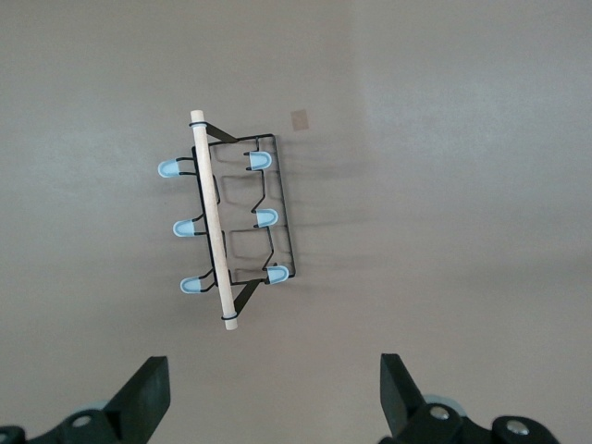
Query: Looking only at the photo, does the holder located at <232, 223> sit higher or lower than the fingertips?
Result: Higher
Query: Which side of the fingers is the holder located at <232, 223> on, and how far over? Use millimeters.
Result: Left by 97 mm
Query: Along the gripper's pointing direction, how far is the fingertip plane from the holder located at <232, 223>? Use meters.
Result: 0.416 m
